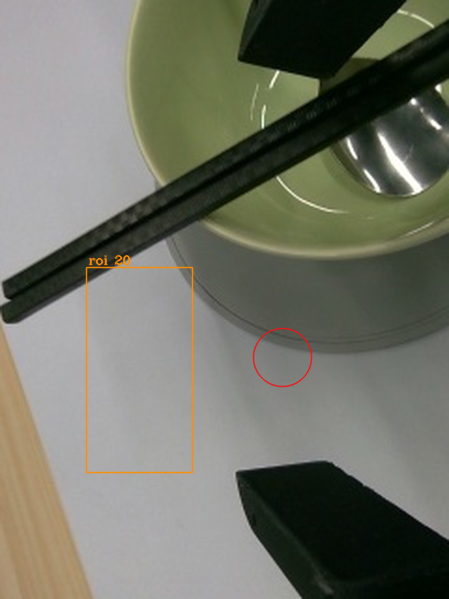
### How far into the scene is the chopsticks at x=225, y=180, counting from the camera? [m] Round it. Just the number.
0.10

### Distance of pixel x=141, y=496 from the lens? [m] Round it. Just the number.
0.19

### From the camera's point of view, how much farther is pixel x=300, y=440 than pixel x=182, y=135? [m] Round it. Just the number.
0.03

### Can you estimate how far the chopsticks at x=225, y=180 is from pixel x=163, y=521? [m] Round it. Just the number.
0.16

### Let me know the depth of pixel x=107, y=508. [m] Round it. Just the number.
0.20

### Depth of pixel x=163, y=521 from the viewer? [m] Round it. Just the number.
0.19

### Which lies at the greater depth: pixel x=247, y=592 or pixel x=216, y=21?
pixel x=247, y=592

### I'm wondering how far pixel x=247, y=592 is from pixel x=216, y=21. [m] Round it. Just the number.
0.22

